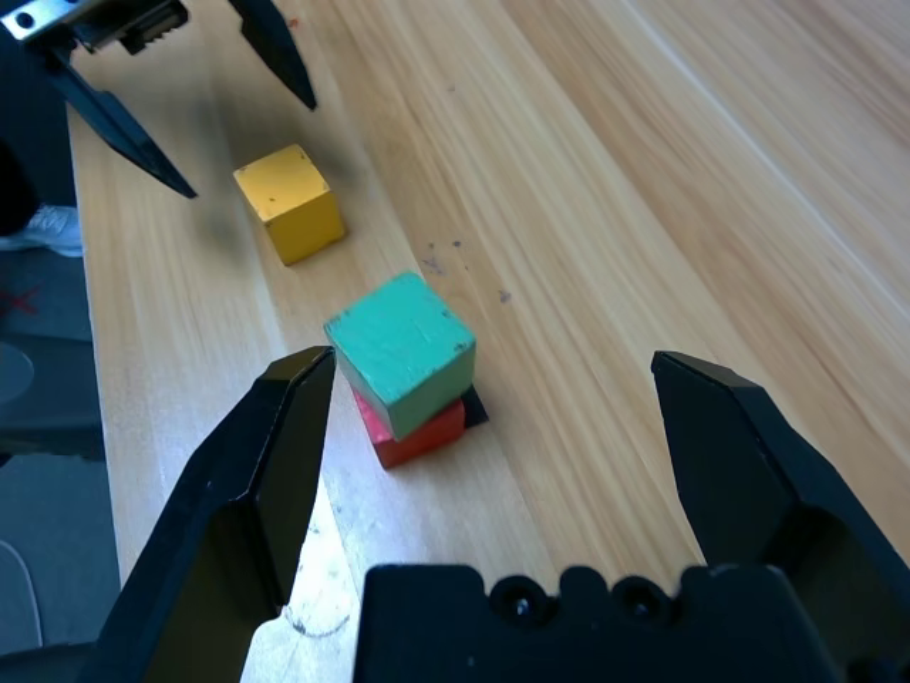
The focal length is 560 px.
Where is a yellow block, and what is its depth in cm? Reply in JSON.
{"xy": [282, 185], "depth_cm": 29.1}
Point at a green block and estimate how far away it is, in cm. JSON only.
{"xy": [405, 349], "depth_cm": 20.2}
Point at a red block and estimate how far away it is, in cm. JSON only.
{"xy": [447, 426], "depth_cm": 24.2}
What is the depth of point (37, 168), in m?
1.348
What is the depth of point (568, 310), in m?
0.295
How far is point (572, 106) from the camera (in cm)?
37.5
